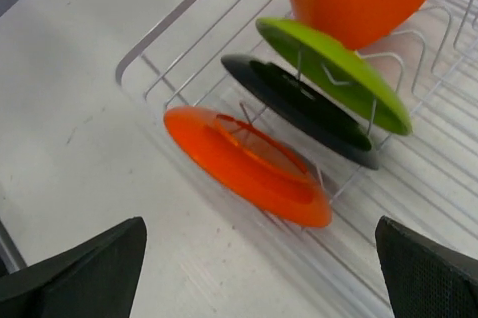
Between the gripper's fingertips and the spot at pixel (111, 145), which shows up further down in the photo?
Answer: the gripper's fingertips
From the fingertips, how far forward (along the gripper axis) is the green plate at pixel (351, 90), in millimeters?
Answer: 164 mm
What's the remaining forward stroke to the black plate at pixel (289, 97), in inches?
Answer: 4.7 in
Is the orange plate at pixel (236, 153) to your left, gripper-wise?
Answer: yes
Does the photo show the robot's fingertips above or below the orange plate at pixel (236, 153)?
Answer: below
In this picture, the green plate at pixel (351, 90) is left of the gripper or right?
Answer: right
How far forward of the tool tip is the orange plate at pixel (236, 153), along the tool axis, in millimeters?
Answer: 89 mm
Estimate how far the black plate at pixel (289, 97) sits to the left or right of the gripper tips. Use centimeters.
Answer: right 2.0 cm
